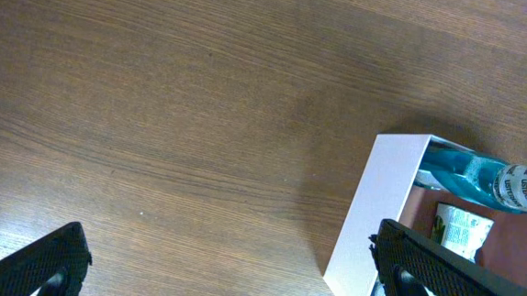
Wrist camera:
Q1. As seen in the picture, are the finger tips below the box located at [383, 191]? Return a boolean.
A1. true

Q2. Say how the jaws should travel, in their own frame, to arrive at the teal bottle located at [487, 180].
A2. right: 19.2 cm, down: 6.0 cm and forward: 11.4 cm

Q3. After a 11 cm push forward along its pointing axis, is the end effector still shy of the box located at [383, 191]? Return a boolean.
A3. true

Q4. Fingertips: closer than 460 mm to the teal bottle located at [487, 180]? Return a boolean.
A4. true

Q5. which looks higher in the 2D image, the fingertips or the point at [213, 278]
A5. the fingertips

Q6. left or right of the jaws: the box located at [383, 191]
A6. right

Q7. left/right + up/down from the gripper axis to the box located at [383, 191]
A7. right: 15.5 cm and down: 12.0 cm

